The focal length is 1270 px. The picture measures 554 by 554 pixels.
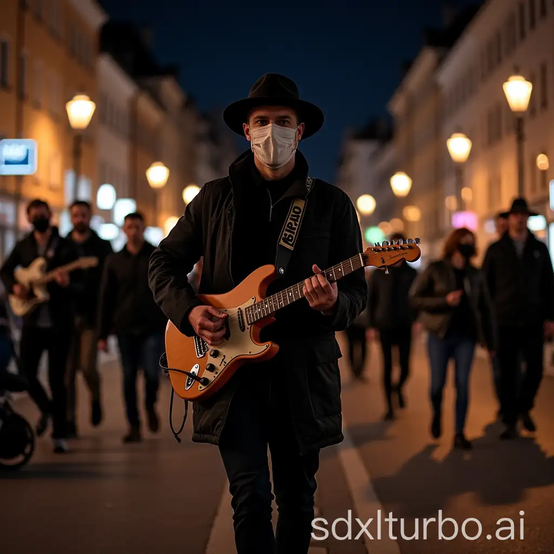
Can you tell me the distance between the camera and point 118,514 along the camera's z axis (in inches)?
325

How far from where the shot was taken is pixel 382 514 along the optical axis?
8172 mm

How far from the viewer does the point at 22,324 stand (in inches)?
458

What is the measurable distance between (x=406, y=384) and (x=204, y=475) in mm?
10015

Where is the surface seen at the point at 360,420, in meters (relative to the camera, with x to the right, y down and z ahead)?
(0.94, 1.61, 14.30)

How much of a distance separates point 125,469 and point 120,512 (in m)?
1.90

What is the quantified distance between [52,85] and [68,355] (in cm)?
3500

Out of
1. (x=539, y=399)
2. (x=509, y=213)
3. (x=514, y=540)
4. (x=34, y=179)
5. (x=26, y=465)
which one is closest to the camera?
(x=514, y=540)

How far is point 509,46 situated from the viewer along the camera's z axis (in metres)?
51.2

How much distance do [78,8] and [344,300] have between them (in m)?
48.5

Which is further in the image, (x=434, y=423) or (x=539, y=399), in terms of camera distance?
(x=539, y=399)

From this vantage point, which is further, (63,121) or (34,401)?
(63,121)

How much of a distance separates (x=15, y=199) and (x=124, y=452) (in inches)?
1134

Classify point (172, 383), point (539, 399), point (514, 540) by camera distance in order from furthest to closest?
1. point (539, 399)
2. point (514, 540)
3. point (172, 383)

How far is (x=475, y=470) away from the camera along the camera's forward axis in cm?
1005

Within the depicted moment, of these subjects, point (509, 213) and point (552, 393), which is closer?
point (509, 213)

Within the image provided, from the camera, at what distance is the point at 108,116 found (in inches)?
2480

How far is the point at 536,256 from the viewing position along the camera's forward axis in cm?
1258

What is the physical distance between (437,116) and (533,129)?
34688 millimetres

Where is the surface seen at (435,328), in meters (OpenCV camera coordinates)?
(1.50, 0.49, 11.96)

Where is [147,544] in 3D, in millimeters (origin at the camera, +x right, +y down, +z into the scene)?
(-737, 1527, 7242)

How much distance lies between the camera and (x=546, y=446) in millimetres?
11562

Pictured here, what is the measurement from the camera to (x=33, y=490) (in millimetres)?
9219
